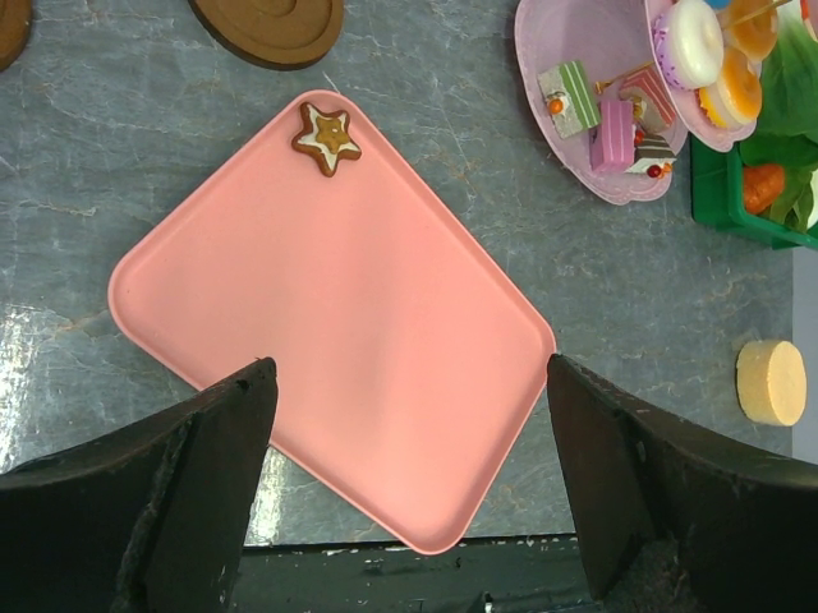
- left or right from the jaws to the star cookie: left
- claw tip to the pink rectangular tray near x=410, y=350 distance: 23.9 cm
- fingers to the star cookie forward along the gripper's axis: 23.2 cm
